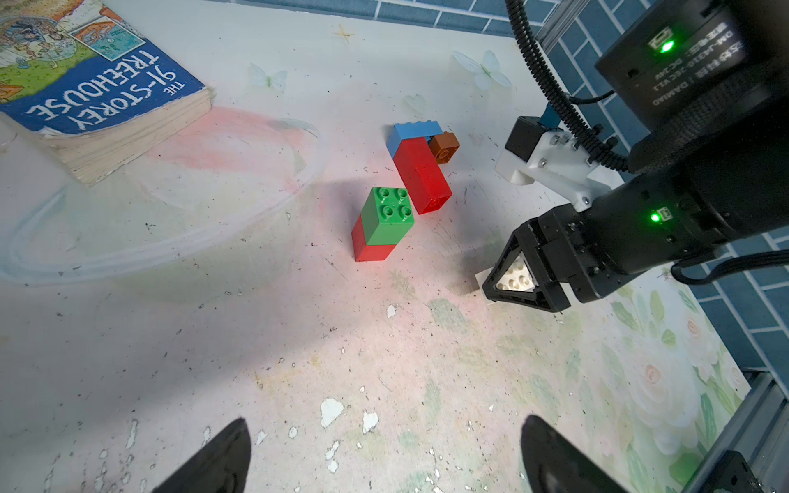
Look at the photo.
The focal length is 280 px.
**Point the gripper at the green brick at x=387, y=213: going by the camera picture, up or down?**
up

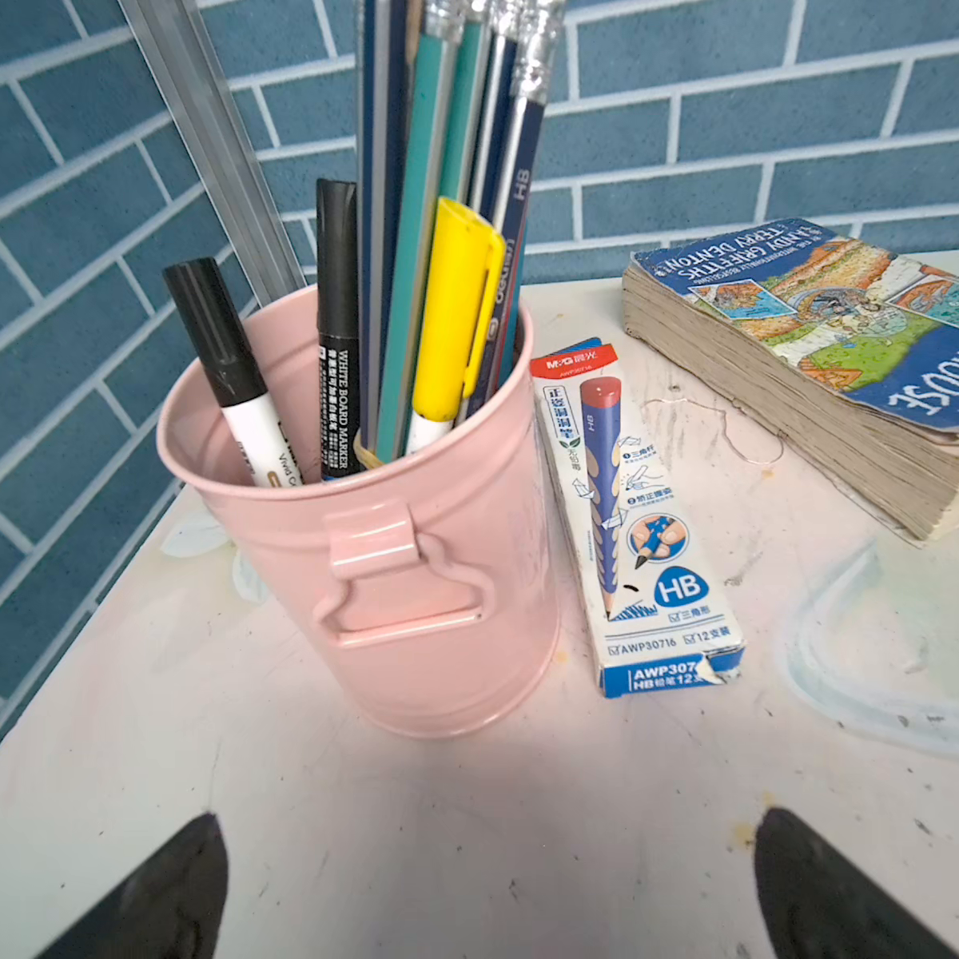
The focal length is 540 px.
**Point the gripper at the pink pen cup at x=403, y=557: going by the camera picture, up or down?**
up

